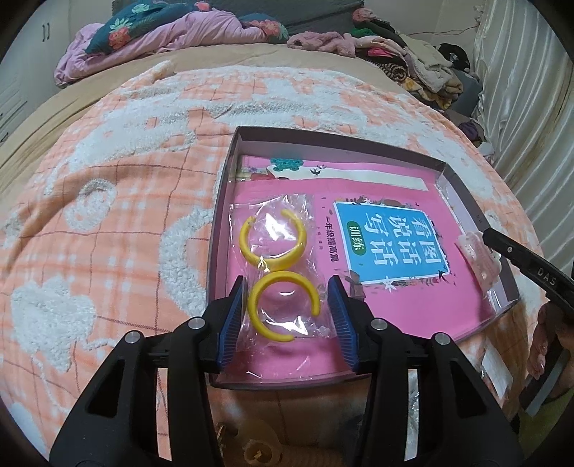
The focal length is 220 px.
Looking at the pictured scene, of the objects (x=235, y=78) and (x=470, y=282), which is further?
(x=235, y=78)

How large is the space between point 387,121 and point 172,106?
43.0cm

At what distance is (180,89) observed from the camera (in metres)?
0.359

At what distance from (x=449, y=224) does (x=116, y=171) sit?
40.2cm

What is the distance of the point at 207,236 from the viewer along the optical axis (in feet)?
0.562

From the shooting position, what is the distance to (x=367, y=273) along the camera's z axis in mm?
169

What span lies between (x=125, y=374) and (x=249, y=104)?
37.7 centimetres

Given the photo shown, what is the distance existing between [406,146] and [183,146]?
357 mm

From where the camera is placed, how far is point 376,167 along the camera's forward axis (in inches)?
10.24

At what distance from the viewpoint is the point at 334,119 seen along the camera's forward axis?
34.0 centimetres

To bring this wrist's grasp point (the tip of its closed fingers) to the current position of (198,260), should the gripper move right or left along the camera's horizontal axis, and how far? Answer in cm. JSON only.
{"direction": "left", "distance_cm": 6.7}

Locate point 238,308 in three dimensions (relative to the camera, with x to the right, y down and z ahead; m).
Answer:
(-0.021, 0.035, 0.092)

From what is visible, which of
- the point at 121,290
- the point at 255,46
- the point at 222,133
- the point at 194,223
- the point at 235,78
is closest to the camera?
the point at 121,290

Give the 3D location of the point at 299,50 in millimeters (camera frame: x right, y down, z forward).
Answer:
(68, -944, 891)

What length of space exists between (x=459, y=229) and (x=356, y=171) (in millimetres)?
164

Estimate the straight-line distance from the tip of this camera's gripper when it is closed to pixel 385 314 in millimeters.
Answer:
86

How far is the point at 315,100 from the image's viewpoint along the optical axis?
0.394 m

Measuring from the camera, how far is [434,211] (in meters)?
0.238

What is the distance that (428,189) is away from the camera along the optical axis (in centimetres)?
26.7

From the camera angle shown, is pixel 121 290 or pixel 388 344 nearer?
pixel 388 344

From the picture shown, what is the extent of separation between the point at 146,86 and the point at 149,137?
295 millimetres

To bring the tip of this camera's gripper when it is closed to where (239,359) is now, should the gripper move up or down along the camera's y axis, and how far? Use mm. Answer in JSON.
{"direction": "down", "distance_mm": 45}

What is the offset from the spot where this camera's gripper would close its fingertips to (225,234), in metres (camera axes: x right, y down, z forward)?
(-0.045, -0.030, 0.027)

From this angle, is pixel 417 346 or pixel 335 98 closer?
pixel 417 346

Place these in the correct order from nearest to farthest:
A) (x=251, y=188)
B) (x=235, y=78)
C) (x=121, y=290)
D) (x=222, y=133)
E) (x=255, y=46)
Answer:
(x=121, y=290) < (x=251, y=188) < (x=222, y=133) < (x=235, y=78) < (x=255, y=46)

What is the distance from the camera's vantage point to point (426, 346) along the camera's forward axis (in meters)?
0.061

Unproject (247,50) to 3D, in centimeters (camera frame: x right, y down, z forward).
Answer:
(-18.0, -82.8, 76.8)
